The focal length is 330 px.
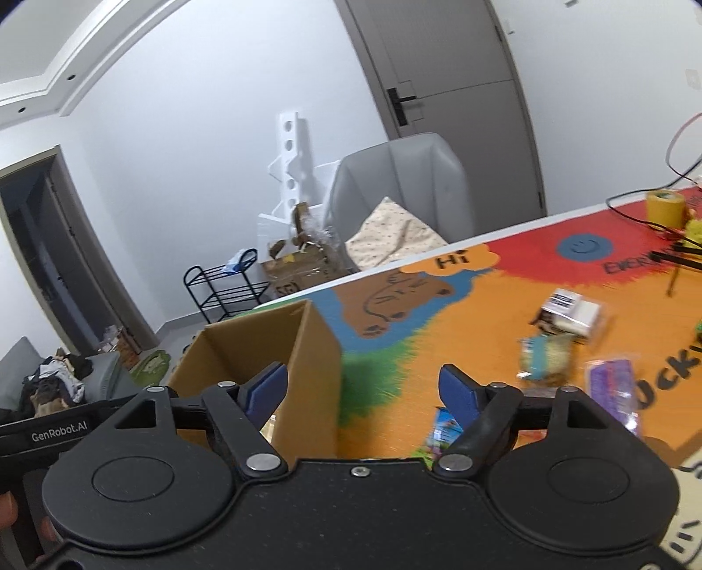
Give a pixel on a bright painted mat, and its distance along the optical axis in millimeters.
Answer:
(460,342), 356 millimeters

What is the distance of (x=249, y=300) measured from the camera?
7.610 feet

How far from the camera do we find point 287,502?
0.151 feet

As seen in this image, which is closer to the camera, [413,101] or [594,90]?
[594,90]

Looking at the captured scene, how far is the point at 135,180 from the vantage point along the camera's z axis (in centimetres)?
197.6

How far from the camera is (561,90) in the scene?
1.088m

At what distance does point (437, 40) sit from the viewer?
1437 millimetres

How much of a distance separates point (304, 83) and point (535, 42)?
51.10 inches

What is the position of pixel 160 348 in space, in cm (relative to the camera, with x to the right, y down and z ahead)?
(-173.8, 51.5, 244.0)

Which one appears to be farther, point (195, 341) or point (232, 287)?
point (232, 287)

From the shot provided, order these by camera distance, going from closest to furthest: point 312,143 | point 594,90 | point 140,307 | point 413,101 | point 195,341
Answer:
point 195,341, point 594,90, point 413,101, point 312,143, point 140,307

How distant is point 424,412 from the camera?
0.958 ft

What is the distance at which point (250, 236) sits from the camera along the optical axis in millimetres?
2142

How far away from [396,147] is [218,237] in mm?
1588

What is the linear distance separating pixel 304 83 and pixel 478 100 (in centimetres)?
102.3

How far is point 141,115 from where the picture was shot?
1.725 meters

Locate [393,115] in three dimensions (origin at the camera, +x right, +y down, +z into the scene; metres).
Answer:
(0.189, -0.995, 1.696)

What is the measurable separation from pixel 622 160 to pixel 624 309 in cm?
101.8
